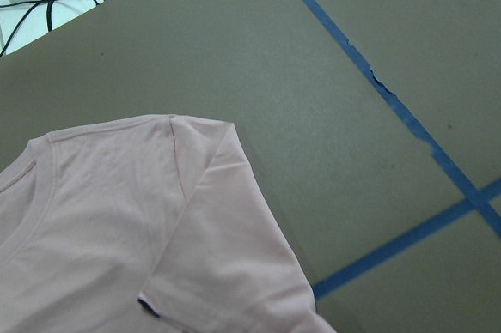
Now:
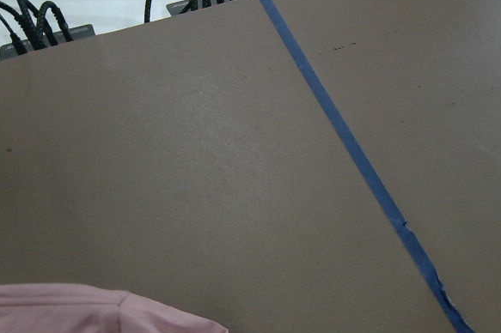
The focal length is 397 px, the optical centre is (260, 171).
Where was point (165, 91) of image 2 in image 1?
[187, 2]
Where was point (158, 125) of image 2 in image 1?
[184, 23]
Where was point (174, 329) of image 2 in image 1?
[202, 125]
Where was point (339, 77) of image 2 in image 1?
out of view
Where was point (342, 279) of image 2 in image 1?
[306, 84]
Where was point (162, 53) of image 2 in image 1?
out of view
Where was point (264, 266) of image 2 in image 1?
[255, 86]
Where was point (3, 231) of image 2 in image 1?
[106, 97]
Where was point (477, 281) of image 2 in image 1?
[404, 68]
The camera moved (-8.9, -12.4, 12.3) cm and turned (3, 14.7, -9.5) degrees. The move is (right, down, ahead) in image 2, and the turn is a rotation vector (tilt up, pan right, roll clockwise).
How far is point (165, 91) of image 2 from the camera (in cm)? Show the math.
Match in image 1: (187, 2)
Lens distortion: small
With the camera's turn undone = (187, 2) rotated by (-3, -14.7, 9.5) degrees = (107, -4)
Shift in y = -4 − 91 = -95 px
Pixels from centre = -4 − 171 = -175 px
Depth = (focal length × move down − pixels from centre × move ahead) ÷ shift = (397 × (-12.4) − (-175) × 12.3) ÷ (-95) = (-4922.8 − (-2152.5)) ÷ (-95) = -2770.3 ÷ (-95) = 29.2 cm
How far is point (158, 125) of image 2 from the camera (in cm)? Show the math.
Match in image 1: (184, 23)
Lens distortion: small
With the camera's turn undone = (184, 23) rotated by (-3, -14.7, 9.5) degrees = (100, 16)
Shift in y = 16 − 125 = -109 px
Pixels from centre = 16 − 171 = -155 px
Depth = (focal length × move down − pixels from centre × move ahead) ÷ shift = (397 × (-12.4) − (-155) × 12.3) ÷ (-109) = (-4922.8 − (-1906.5)) ÷ (-109) = -3016.3 ÷ (-109) = 27.7 cm
